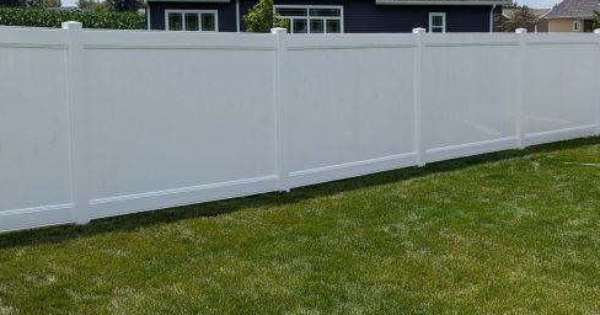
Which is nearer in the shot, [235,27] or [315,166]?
[315,166]

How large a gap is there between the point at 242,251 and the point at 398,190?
2.66m

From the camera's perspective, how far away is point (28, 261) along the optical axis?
5.39 meters

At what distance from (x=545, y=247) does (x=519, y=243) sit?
0.21 m

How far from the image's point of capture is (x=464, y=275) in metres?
5.06

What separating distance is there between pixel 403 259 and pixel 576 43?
24.0 feet

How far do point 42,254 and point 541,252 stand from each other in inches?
144

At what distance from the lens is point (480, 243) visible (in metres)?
5.82

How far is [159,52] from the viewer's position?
21.9 feet

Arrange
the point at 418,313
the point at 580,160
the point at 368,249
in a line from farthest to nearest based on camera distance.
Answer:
1. the point at 580,160
2. the point at 368,249
3. the point at 418,313

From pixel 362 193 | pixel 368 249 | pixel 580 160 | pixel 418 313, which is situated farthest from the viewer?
pixel 580 160

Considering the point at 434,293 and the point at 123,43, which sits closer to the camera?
the point at 434,293

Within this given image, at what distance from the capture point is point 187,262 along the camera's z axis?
17.7ft

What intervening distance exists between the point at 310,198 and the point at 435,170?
2148 mm

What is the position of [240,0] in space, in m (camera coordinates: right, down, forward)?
(-1.93, -5.08, 24.09)

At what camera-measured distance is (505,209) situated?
6.87 m

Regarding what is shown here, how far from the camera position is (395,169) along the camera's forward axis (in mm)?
8972

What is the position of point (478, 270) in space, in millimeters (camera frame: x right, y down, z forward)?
(1225, 768, 5165)

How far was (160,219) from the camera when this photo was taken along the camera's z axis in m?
6.65

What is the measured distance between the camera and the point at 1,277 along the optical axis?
503 centimetres

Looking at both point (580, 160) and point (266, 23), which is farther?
point (266, 23)

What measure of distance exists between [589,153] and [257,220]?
546 centimetres

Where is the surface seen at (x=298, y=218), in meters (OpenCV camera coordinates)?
(-0.02, 0.54, 6.70)
